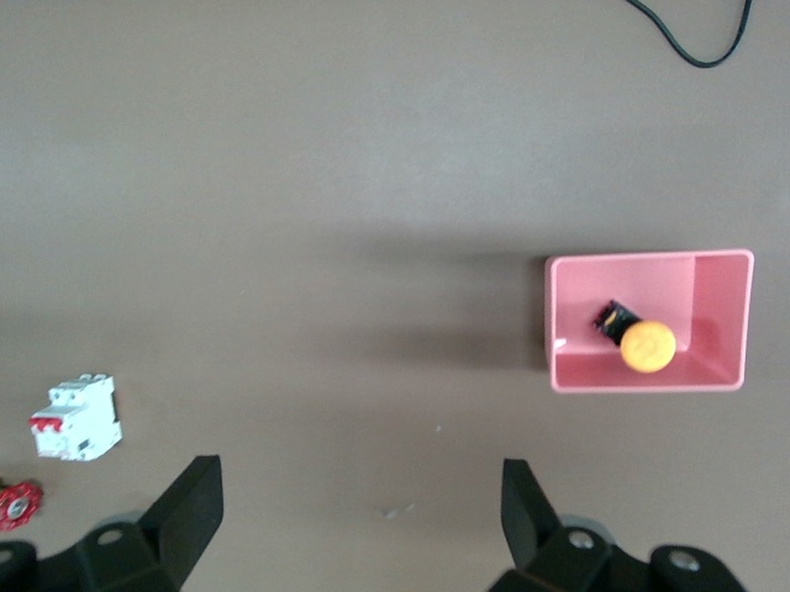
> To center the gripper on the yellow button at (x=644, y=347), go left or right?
Right, I think.
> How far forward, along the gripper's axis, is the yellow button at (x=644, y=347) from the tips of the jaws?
0.191 m in the pointing direction.
